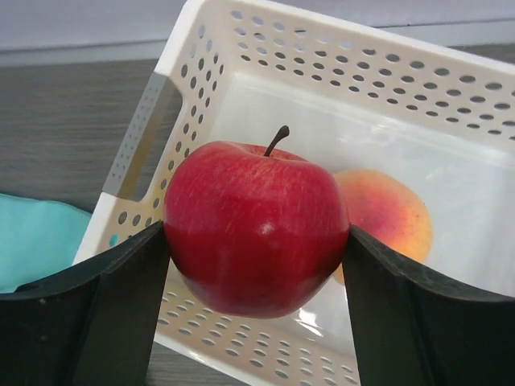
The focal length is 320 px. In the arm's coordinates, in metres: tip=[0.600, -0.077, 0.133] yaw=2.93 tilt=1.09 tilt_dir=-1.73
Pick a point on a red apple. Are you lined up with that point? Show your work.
Red apple: pixel (256, 219)
Going straight down, the gripper lands at: (253, 230)
Error right in the image ≈ 0.006 m
Error up in the image ≈ -0.001 m
Image right, in the arm's axes = (cos(yaw), sin(yaw)) = (cos(2.93), sin(2.93)) = (-0.978, 0.210)
Image up, in the arm's axes = (-sin(yaw), cos(yaw)) = (-0.210, -0.978)
Move = error right × image right + error up × image up = 0.006 × (-0.978, 0.210) + (-0.001) × (-0.210, -0.978) = (-0.006, 0.002) m
New position = tip + move = (0.600, -0.077) + (-0.006, 0.002) = (0.594, -0.075) m
Distance to move = √((-0.006)² + 0.002²) = 0.006 m
Lined up (within 0.02 m)? 0.006 < 0.02, so yes
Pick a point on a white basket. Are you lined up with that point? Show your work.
White basket: pixel (414, 110)
Going straight down, the gripper lands at: (253, 230)
Error right in the image ≈ 0.111 m
Error up in the image ≈ 0.094 m
Image right, in the arm's axes = (cos(yaw), sin(yaw)) = (cos(2.93), sin(2.93)) = (-0.978, 0.210)
Image up, in the arm's axes = (-sin(yaw), cos(yaw)) = (-0.210, -0.978)
Move = error right × image right + error up × image up = 0.111 × (-0.978, 0.210) + 0.094 × (-0.210, -0.978) = (-0.128, -0.069) m
New position = tip + move = (0.600, -0.077) + (-0.128, -0.069) = (0.472, -0.146) m
Distance to move = √((-0.128)² + (-0.069)²) = 0.145 m
Lined up (within 0.02 m)? 0.145 ≥ 0.02, so no
